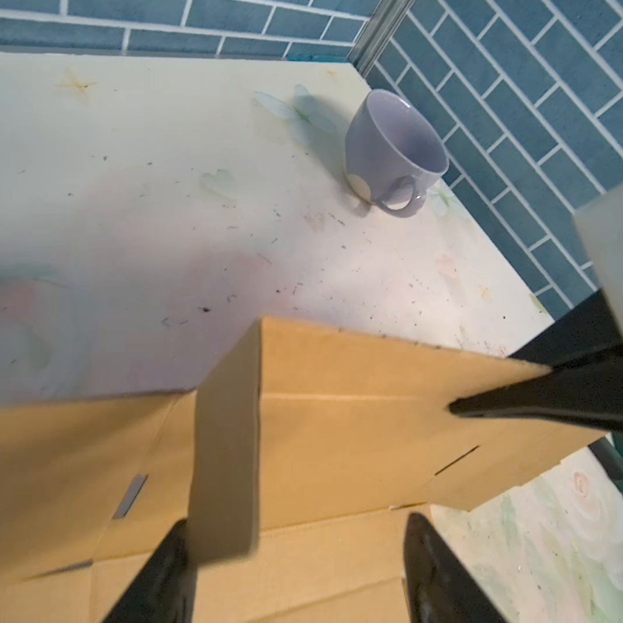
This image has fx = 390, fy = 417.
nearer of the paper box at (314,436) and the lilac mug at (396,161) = The paper box
